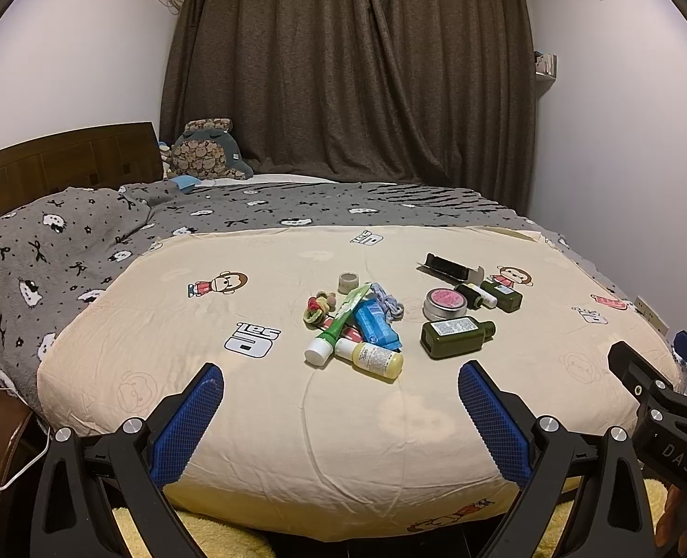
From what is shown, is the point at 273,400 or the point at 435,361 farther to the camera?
the point at 435,361

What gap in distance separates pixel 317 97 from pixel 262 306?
154.0 cm

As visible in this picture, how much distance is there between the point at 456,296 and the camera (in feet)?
1.397

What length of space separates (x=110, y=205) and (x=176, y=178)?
0.619m

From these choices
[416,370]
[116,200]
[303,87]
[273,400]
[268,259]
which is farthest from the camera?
[303,87]

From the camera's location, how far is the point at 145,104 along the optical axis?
4.096 ft

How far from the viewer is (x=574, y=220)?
135.2cm

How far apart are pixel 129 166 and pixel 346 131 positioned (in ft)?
4.169

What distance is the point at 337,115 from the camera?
1508 millimetres

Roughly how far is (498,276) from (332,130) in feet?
4.538

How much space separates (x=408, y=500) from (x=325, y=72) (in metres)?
1.858

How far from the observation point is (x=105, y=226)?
69.7cm

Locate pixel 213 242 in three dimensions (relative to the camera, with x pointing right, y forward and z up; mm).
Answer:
(-333, 684, 93)

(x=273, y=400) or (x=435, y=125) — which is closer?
(x=273, y=400)

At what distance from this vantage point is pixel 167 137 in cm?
153.3

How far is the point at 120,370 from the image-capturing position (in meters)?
0.294

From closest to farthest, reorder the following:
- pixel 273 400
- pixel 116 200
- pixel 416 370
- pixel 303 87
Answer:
pixel 273 400
pixel 416 370
pixel 116 200
pixel 303 87

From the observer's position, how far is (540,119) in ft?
4.826

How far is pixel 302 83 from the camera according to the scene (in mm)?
1444

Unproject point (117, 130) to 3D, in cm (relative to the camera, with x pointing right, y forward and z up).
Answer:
(-121.7, 103.7, 81.1)

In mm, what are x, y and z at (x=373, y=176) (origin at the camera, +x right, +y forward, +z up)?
(177, 1612, 604)

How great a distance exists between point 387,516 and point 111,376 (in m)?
0.393

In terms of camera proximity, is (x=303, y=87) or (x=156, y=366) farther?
(x=303, y=87)
